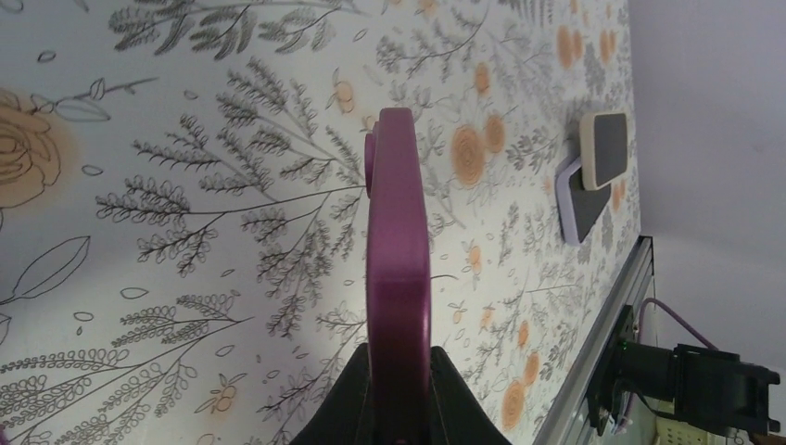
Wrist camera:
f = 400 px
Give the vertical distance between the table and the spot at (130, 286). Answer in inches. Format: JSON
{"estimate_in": 0.0}
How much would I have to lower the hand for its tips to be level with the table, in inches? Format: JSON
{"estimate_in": 3.0}
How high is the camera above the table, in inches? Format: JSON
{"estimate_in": 5.4}
